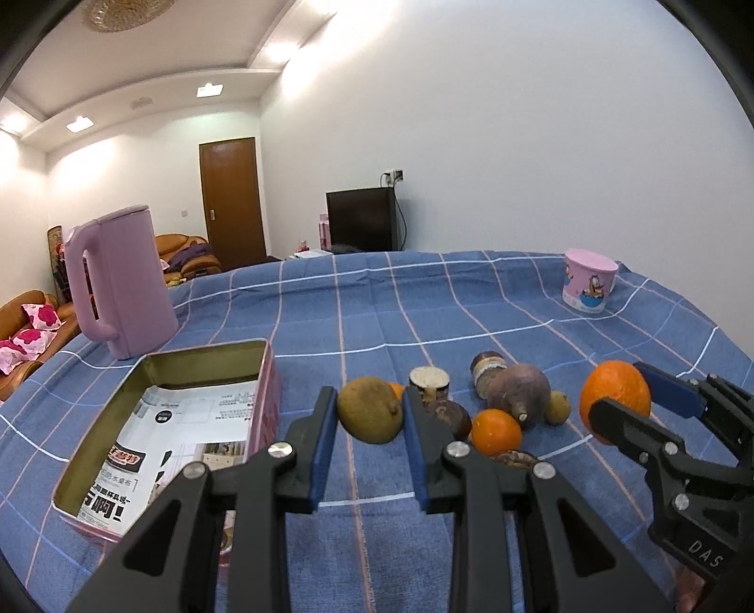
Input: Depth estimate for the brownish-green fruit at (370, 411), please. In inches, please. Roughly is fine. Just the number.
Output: 4
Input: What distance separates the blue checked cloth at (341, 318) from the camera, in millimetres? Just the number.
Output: 396
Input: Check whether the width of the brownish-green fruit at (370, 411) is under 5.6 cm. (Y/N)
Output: Y
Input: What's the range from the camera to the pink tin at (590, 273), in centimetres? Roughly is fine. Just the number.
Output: 34
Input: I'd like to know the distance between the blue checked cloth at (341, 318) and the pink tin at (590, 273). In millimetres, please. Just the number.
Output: 389
